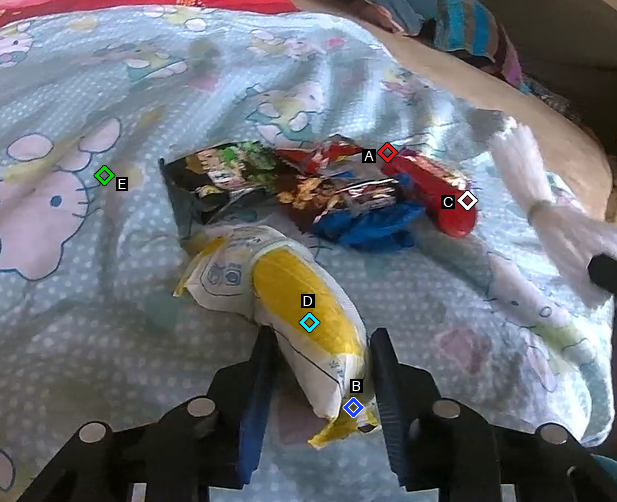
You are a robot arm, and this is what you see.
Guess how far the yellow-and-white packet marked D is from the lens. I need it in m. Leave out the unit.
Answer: 0.107
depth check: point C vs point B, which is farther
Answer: point C
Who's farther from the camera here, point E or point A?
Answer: point A
